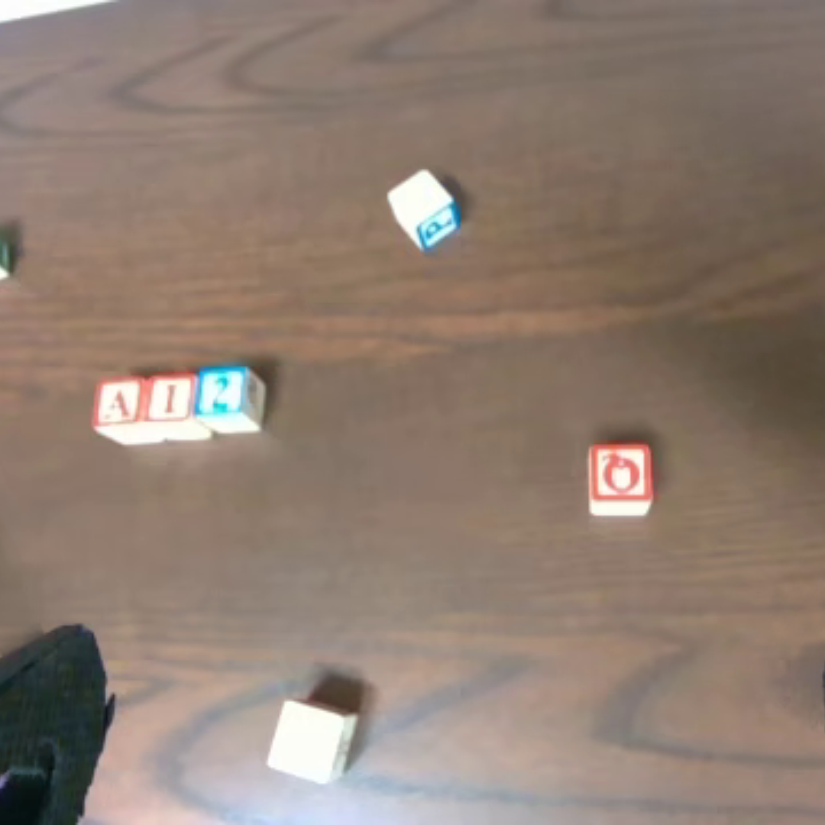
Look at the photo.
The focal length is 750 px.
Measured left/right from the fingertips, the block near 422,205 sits 2.2 centimeters left.
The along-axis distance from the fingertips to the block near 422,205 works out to 38.9 centimeters.
